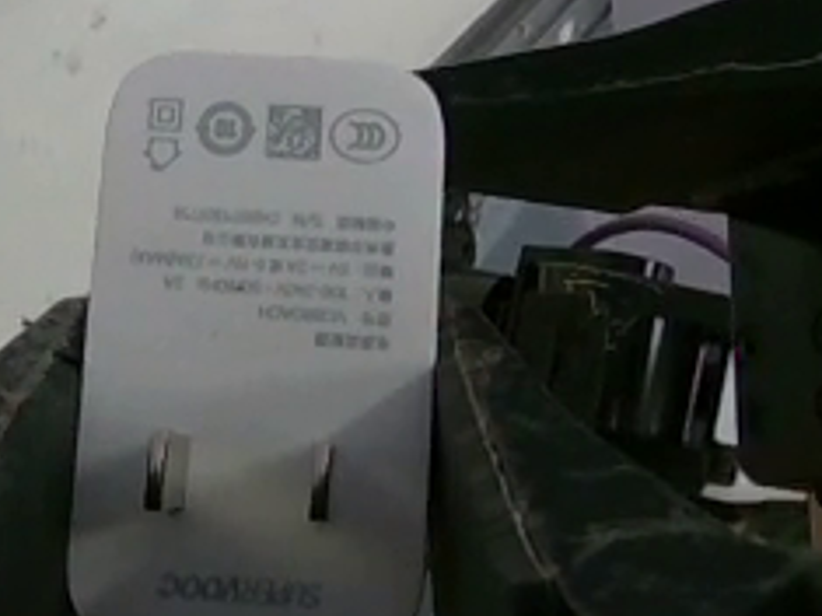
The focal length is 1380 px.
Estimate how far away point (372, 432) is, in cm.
12.4
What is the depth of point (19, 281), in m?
0.38
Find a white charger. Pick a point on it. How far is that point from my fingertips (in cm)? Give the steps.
Where the fingertips would meet: pixel (266, 332), depth ≈ 14.9 cm
White charger: pixel (267, 243), depth ≈ 12.8 cm
Ahead = object depth - fingertip depth = 12.8 - 14.9 = -2.1 cm
Right of the fingertips ≈ 0.1 cm
Down from the fingertips ≈ -1.1 cm
Distance = sqrt(ahead^2 + right^2 + down^2) = sqrt((-2.1)^2 + 0.1^2 + (-1.1)^2) = 2.4 cm
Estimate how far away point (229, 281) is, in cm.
12.7
